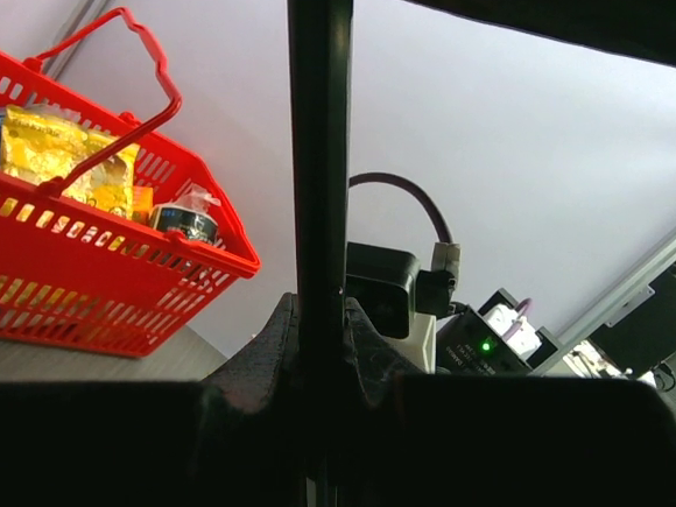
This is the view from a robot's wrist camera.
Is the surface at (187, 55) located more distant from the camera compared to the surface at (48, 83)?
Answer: yes
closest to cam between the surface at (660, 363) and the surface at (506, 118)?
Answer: the surface at (506, 118)
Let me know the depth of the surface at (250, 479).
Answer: approx. 5.2 centimetres
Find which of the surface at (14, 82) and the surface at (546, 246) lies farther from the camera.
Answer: the surface at (546, 246)
